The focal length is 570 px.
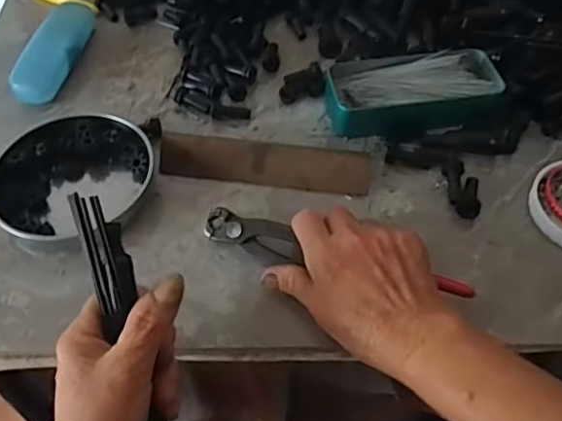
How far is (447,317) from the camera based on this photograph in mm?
359

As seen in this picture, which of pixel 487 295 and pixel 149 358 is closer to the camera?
pixel 149 358

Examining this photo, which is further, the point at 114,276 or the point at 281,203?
the point at 281,203

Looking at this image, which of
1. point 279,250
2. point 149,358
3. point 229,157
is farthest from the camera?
point 229,157

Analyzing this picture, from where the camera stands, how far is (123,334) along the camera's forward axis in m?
0.326

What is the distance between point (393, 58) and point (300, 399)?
74.9 centimetres

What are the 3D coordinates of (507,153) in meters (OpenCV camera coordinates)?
(0.200, -0.053, 0.528)

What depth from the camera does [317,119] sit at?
21.55 inches

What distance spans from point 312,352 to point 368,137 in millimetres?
211

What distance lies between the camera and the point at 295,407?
1115 mm

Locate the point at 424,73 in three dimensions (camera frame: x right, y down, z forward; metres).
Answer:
(0.133, -0.129, 0.539)

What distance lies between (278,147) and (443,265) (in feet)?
0.529

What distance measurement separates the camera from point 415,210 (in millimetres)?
487

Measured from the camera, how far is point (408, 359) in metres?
0.355

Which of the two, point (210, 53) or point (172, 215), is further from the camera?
point (210, 53)

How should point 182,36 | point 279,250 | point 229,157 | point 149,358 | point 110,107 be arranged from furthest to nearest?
point 182,36 > point 110,107 > point 229,157 > point 279,250 > point 149,358

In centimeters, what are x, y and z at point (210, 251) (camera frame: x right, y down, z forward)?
(-5.7, 3.2, 45.4)

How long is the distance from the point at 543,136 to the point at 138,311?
1.332 feet

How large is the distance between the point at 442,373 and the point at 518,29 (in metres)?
0.395

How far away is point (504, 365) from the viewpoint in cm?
33.2

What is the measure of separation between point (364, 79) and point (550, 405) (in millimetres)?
326

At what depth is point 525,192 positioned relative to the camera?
0.496 meters

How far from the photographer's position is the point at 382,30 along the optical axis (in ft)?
1.962
